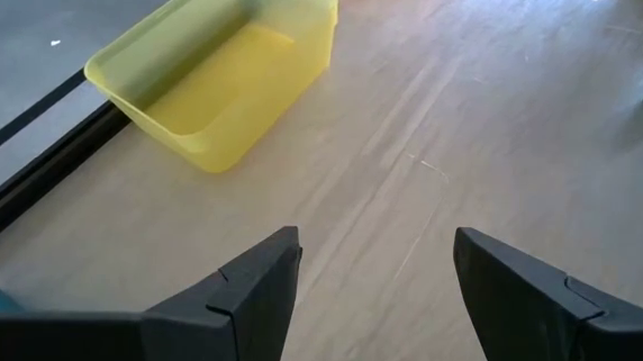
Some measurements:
How far is it from pixel column 243, row 360 over to pixel column 383, row 331, in inches?
Answer:
Estimated: 7.7 inches.
Range to pixel column 398, row 104, in inches?
Answer:
Close to 13.2 inches.
Of pixel column 496, row 350 and pixel column 458, row 14, which has the smaller depth?
Answer:
Pixel column 496, row 350.
What's the range from the camera to pixel column 383, row 331, in inches?
Answer:
About 9.5 inches from the camera.
Compute the norm of the vector from pixel column 496, row 350 to pixel column 334, row 50. Give it in inches.
Answer:
Around 13.4 inches, point to point.
How far back from the lens is pixel column 33, row 294, in inches?
Answer:
Maybe 10.5 inches.
How far away does pixel column 334, row 50 sit from the point where this was shot, in inches?
Answer:
Pixel column 334, row 50 sits about 14.7 inches away.
Tell me the distance between pixel column 33, row 294 and pixel column 398, row 104. Give it in inches.
Answer:
That's roughly 12.8 inches.
